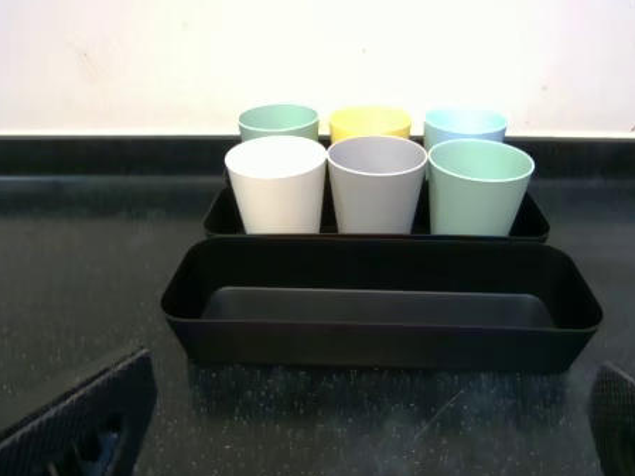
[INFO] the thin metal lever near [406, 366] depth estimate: Not in this picture.
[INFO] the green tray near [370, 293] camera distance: Can't see any green tray.
